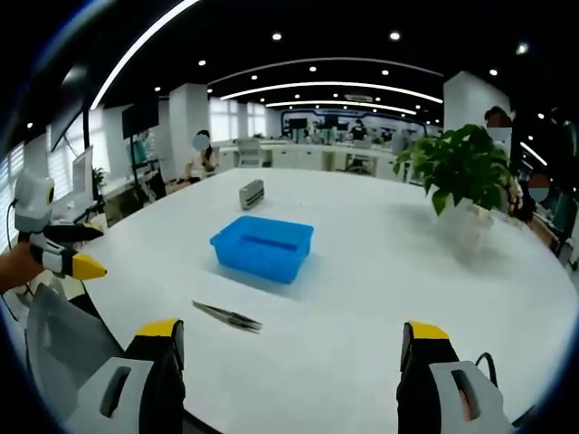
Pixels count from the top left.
In terms of distance to the camera, between the spot at column 190, row 181 and the spot at column 150, row 159 the larger belongs to the spot at column 190, row 181.
In terms of distance to the camera, between the spot at column 268, row 189 and the spot at column 213, row 357 the larger belongs to the spot at column 268, row 189.
In terms of distance to the camera, between the spot at column 319, row 377 and the spot at column 257, row 330 the larger belongs to the spot at column 257, row 330.
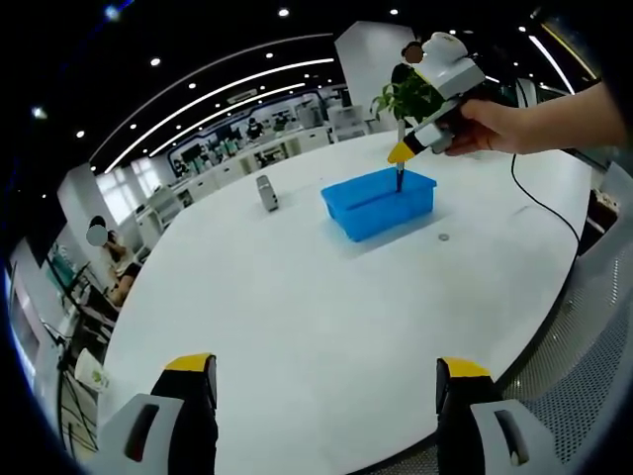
In terms of distance to the camera, between the spot at column 196, row 105 and the spot at column 185, row 217 the larger belongs to the spot at column 196, row 105.
In terms of distance to the camera, between the spot at column 371, row 80 and the spot at column 329, row 393 the larger belongs to the spot at column 371, row 80.
In terms of distance to the camera, between the spot at column 183, row 159 and the spot at column 260, row 147 the larger belongs to the spot at column 183, row 159.
